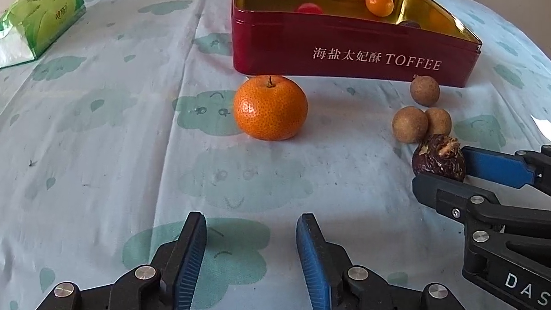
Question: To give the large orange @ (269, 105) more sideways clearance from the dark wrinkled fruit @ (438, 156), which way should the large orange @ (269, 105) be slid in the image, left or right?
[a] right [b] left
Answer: b

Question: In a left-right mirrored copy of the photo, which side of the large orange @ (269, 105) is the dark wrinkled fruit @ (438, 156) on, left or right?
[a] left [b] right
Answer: a

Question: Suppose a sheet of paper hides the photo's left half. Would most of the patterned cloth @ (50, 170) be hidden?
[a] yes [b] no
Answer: a

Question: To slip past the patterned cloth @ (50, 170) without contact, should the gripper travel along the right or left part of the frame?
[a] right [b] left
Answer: a

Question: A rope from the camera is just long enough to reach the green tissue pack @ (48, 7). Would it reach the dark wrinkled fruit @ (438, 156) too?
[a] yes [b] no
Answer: a

